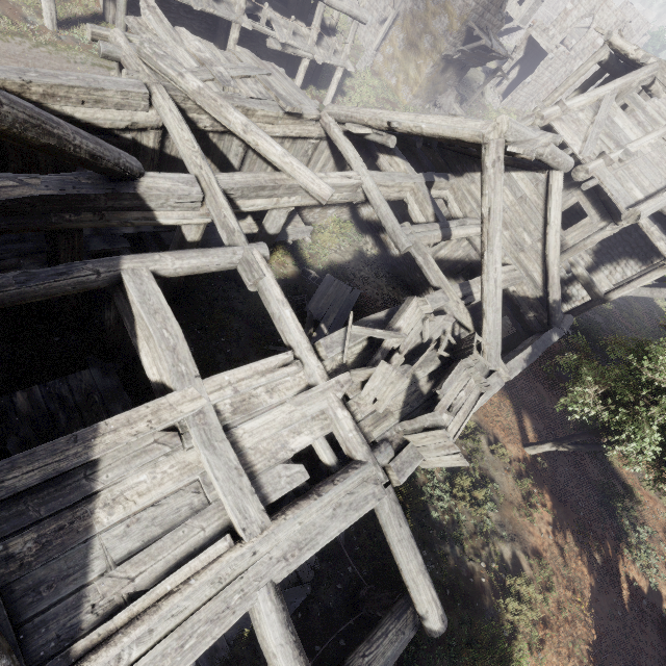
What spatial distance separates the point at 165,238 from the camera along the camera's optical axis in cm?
897

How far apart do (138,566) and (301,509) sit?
1991 millimetres

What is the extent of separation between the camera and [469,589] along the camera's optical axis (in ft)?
25.7

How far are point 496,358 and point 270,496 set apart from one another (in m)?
6.26

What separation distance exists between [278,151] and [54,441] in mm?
6753

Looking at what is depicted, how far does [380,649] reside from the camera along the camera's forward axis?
17.0 ft

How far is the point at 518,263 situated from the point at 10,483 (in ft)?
43.5

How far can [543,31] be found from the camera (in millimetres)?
35531

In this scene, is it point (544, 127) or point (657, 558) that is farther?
point (544, 127)

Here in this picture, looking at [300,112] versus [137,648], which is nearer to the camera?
[137,648]

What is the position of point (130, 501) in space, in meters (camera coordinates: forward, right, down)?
(4.02, -2.45, 2.03)

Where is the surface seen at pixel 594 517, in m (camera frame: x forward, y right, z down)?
(10.75, 8.45, 5.96)

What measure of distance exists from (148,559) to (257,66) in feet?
39.5

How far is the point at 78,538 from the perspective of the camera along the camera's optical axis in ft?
12.1

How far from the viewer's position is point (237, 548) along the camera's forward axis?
13.7 ft

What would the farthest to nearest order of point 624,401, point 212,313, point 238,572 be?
point 212,313 > point 624,401 > point 238,572

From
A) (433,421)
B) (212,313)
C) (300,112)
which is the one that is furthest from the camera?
(212,313)

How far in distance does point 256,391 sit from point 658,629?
13545mm

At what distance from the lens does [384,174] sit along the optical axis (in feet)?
32.2

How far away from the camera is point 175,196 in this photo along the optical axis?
20.0ft

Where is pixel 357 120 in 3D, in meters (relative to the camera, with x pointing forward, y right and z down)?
(9.06, 0.67, -5.79)

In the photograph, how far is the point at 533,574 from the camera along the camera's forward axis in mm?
8633

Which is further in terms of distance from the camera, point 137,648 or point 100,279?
point 100,279
